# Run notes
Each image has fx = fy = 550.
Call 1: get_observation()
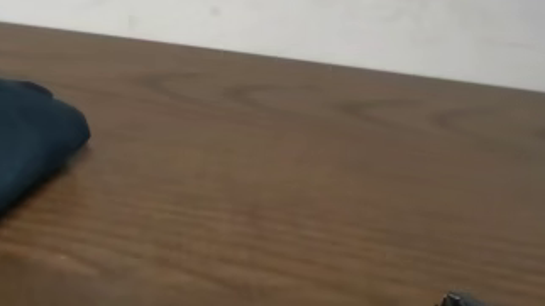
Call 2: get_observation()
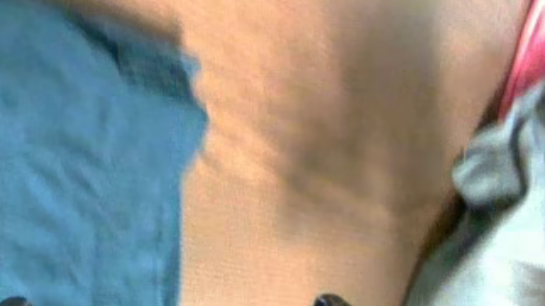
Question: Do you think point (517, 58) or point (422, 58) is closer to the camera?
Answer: Point (422, 58).

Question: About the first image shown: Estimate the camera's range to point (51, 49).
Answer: 53.7 cm.

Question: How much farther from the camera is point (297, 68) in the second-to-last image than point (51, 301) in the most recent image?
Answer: 33.3 cm.

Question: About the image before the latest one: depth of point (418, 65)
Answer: 64.7 cm.

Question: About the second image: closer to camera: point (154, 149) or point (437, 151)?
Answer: Point (154, 149).

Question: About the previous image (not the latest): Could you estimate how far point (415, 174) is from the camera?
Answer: 47.9 cm.

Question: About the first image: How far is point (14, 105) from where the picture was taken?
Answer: 33.8 cm.

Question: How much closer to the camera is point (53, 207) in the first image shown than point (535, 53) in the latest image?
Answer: 26.7 cm.

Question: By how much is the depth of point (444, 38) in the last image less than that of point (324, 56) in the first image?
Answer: 12.4 cm.

